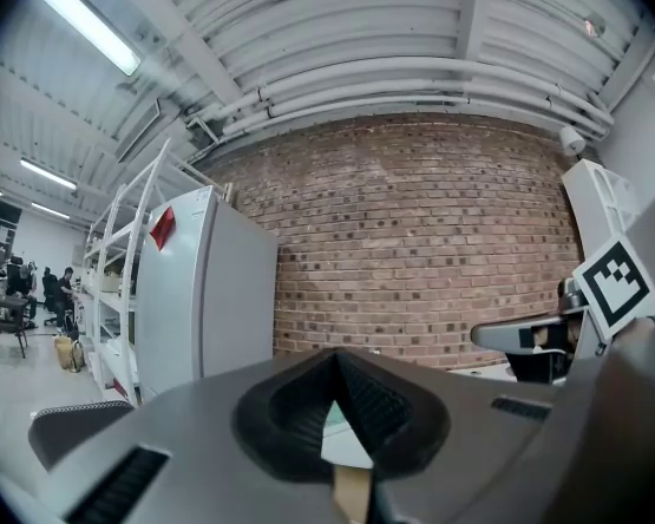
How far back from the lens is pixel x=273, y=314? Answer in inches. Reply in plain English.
Measured from the camera, pixel x=273, y=314 is 38.0 inches away.
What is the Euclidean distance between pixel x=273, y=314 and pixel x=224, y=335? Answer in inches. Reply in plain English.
The segment joining pixel x=273, y=314 and pixel x=224, y=335 has a length of 14.3 inches.
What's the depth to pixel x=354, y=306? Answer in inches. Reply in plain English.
The distance between the camera and pixel x=354, y=306 comes out to 36.9 inches.
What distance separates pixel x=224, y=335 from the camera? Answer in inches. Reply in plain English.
From the lens, pixel x=224, y=335 is about 24.2 inches away.
